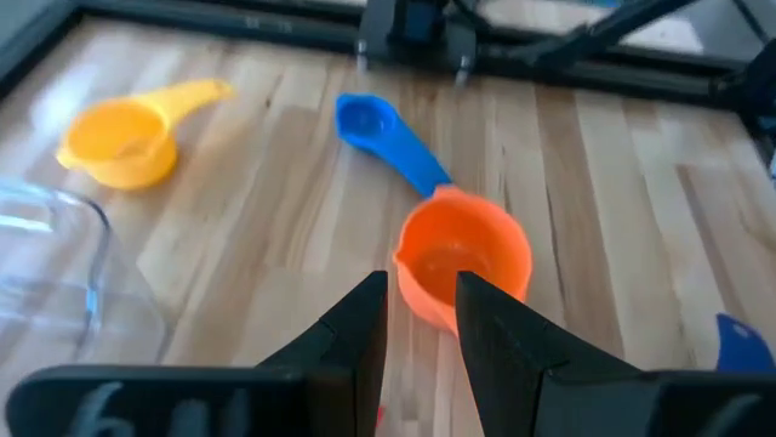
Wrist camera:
To reach the yellow cup at (123, 140) from the image centre, should the gripper move away from or towards the image's right edge? away from
If the gripper was sweeping rightward in the camera view to line up with the orange cup at (467, 260) and stopped now, which describes its error, stopped short or overshot? stopped short
If the blue cup at (388, 135) stays put and the yellow cup at (123, 140) is nudged so they separate, which way is the yellow cup at (123, 140) nudged, left or right, as the camera sees it? left
